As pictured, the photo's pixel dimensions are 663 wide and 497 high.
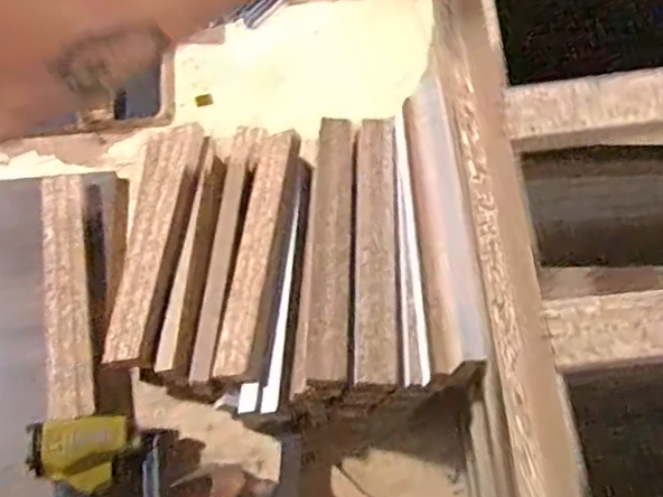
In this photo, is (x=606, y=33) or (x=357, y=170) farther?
(x=357, y=170)

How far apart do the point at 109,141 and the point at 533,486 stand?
753 mm

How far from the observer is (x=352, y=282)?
2.245ft

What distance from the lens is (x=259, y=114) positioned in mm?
978

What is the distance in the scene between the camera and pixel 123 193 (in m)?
0.895

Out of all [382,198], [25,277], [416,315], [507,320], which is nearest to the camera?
[507,320]

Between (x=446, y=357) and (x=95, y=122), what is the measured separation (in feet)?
1.912

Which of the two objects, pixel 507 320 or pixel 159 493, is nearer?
pixel 507 320

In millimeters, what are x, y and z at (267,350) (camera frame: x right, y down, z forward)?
(-65, 103, 698)

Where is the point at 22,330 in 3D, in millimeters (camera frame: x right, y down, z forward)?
(-345, 92, 791)

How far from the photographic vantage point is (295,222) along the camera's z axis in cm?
76.6

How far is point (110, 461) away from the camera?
0.698 meters

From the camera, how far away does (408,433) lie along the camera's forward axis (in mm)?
752

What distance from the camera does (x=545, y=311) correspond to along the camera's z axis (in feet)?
1.292

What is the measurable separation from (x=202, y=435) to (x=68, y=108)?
1.521 ft

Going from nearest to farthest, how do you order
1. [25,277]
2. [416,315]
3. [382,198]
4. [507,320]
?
[507,320] → [416,315] → [382,198] → [25,277]

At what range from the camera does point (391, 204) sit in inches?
27.91

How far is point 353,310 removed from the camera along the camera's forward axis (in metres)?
0.669

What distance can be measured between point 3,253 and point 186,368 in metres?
0.290

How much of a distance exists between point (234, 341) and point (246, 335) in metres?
0.014

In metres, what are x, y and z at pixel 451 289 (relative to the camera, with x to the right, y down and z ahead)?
(0.111, 0.038, 0.626)

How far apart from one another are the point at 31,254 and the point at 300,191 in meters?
0.333
